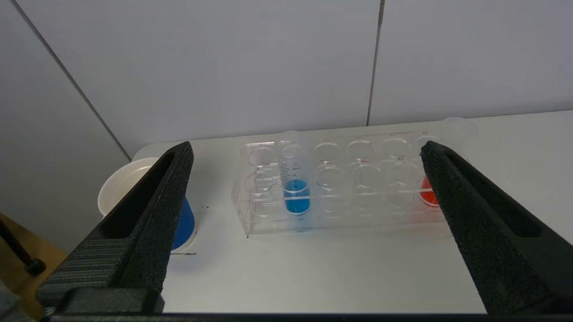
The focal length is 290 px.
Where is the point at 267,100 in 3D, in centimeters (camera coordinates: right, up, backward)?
(-2.3, 8.5, -42.4)

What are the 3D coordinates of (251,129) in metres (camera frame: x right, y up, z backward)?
(-0.052, 0.046, -0.465)

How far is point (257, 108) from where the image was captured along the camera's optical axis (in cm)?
43.5

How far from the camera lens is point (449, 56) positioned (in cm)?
37.8

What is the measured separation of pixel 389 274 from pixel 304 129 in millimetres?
249

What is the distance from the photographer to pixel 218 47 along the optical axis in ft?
1.19

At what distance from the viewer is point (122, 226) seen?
0.264ft

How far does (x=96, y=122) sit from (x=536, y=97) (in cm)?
68.2

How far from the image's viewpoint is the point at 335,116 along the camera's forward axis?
0.45 metres

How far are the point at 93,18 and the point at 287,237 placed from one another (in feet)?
1.14

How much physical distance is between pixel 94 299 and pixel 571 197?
1.551 feet

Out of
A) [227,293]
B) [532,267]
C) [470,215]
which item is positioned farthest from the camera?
[227,293]

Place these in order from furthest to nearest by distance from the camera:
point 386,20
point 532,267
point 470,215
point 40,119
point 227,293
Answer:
1. point 40,119
2. point 386,20
3. point 227,293
4. point 470,215
5. point 532,267

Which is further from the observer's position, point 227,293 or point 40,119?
point 40,119

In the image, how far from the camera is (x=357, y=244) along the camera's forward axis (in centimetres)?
32.9

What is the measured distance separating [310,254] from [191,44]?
293 mm

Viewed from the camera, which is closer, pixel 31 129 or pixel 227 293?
pixel 227 293

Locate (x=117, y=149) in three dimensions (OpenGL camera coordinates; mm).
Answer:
(-289, 17, -500)

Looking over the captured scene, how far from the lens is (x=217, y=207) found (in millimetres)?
391

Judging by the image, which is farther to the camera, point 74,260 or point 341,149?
point 341,149

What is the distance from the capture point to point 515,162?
384 mm

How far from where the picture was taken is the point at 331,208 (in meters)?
0.36

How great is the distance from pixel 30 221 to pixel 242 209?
711mm
